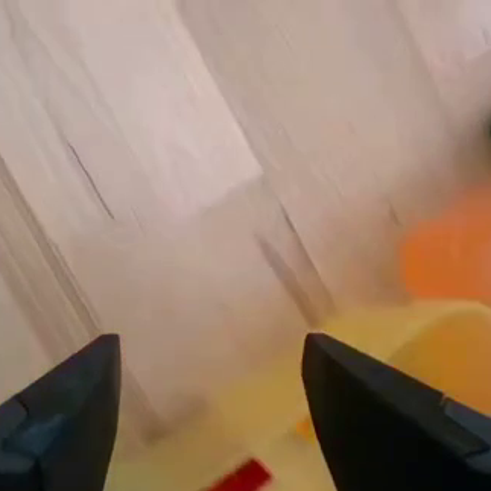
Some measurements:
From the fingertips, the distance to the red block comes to 11.1 centimetres.
